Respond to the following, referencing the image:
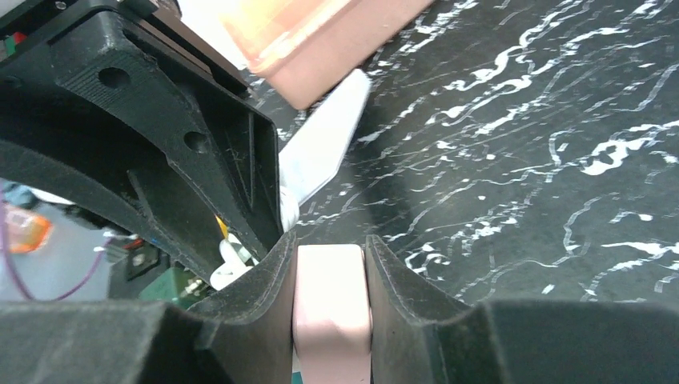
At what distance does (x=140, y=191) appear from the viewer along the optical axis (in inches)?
5.60

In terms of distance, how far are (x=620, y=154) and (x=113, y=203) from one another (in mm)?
384

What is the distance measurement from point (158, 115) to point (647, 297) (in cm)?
33.4

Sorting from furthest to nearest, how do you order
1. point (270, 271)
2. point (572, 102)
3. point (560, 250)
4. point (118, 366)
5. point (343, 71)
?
point (343, 71) > point (572, 102) > point (560, 250) > point (270, 271) > point (118, 366)

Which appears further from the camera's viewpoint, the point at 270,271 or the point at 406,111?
the point at 406,111

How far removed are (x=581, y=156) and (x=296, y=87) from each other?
14.21 inches

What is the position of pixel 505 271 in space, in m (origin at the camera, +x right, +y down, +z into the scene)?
(0.147, 0.067, 0.306)

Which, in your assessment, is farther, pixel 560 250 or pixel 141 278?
pixel 141 278

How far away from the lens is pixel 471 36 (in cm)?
46.0

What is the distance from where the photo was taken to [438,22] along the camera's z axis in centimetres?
50.2

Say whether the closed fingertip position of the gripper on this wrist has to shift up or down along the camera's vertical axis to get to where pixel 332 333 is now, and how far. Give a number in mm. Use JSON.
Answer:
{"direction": "down", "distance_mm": 25}

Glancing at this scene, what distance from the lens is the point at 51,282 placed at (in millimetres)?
653

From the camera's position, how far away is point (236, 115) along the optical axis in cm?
15.5

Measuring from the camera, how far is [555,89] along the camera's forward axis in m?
0.37

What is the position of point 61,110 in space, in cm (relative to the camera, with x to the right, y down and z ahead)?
(-9.4, -2.9, 11.6)

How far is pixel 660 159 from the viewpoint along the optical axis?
11.47 inches

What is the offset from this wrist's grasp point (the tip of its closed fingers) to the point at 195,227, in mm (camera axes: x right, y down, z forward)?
(-66, -4, 14)

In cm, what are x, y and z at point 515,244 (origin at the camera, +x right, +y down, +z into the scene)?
(15.9, 4.4, 31.3)

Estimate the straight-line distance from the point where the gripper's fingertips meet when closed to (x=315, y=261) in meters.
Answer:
0.02

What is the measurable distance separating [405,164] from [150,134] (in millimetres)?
328

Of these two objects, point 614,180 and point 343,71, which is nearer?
point 614,180

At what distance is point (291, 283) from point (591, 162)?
0.33m

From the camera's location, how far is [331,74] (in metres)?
0.52

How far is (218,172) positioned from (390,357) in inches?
3.51

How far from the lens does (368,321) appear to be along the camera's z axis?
0.373 feet

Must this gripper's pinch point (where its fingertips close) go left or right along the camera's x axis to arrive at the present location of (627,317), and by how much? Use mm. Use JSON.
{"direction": "right", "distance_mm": 30}

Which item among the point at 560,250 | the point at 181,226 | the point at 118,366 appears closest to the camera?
the point at 118,366
